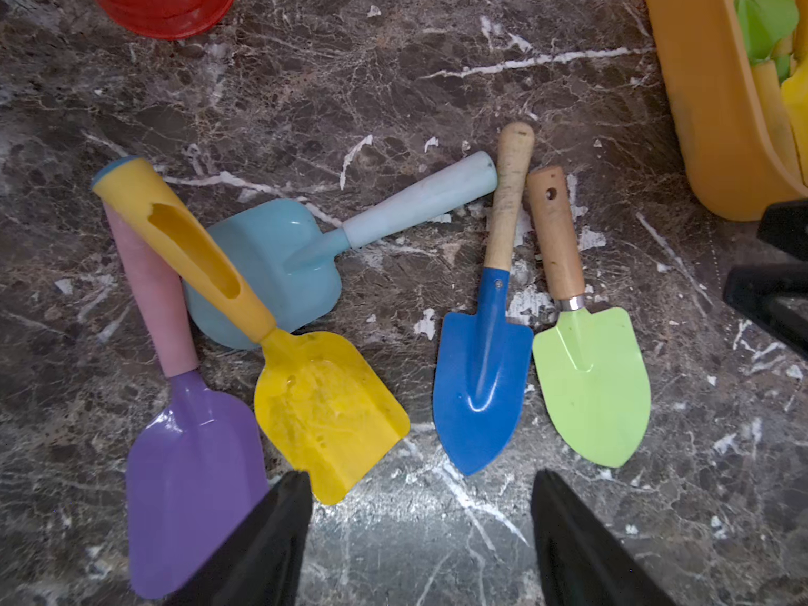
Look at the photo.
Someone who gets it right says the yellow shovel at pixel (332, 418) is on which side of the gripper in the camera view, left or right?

left

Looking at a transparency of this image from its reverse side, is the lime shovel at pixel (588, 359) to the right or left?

left

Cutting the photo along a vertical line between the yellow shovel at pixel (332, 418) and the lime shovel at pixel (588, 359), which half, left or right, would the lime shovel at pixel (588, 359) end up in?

right

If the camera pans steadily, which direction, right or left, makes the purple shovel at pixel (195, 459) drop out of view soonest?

right

